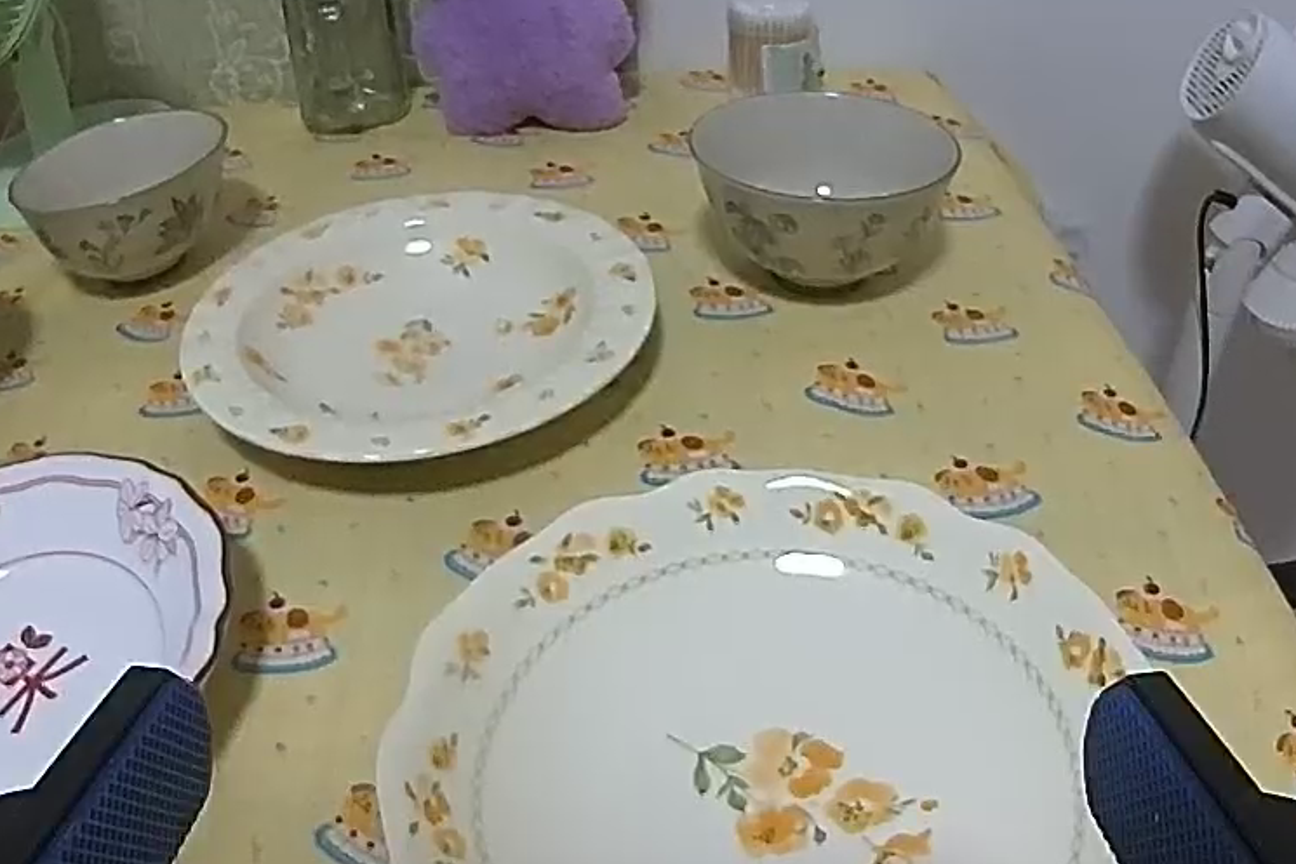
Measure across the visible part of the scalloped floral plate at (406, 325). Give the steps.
Real span: about 20.0 cm
Opposite edges: (182, 367), (652, 288)
Span in the image = sqrt((652 - 182)^2 + (367 - 288)^2) = 477 px
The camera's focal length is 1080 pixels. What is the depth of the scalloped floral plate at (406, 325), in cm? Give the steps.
Distance = focal length * real span / span in the image = 1080 * 20.0 / 477 = 45.3 cm
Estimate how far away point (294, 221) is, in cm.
58.6
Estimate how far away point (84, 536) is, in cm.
35.8
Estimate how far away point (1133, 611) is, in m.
0.33
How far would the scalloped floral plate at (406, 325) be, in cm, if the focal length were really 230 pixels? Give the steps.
Distance = focal length * real span / span in the image = 230 * 20.0 / 477 = 9.6 cm
